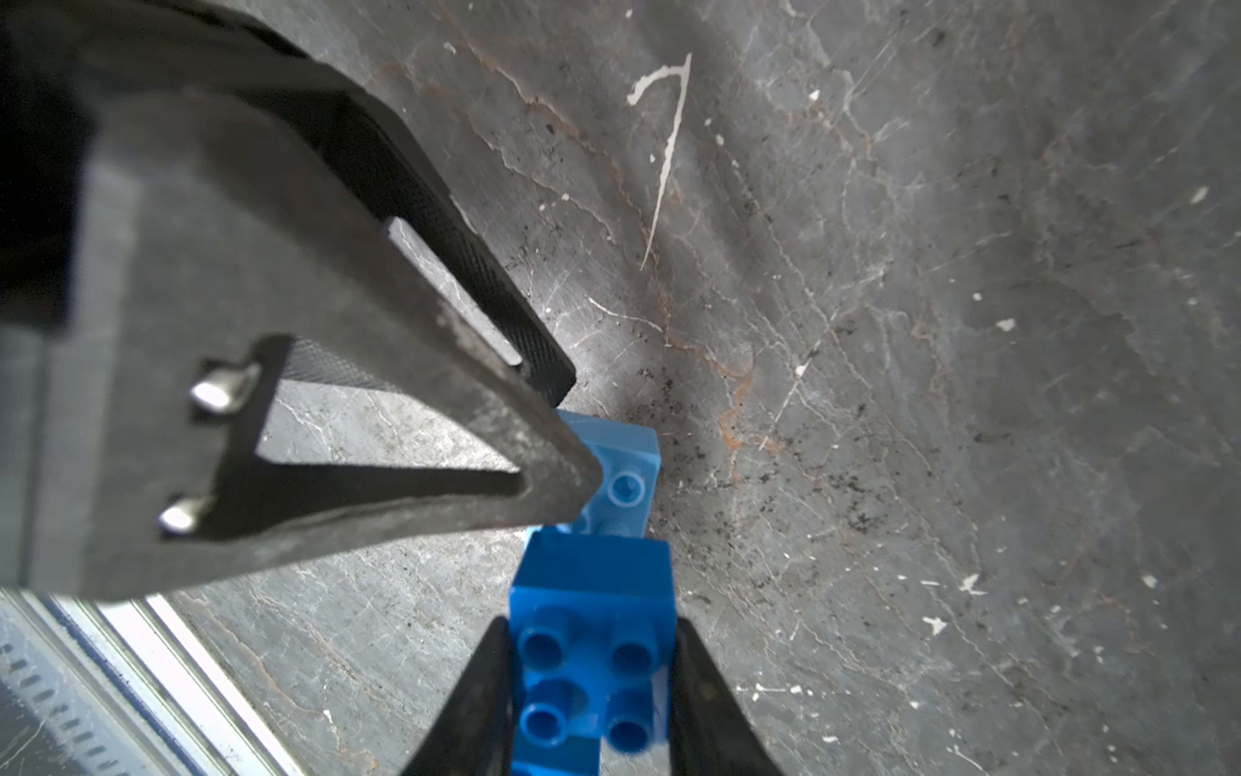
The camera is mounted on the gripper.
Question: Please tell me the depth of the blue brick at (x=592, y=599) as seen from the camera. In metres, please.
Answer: 0.082 metres

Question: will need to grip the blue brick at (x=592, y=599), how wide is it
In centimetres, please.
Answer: 3.0 centimetres

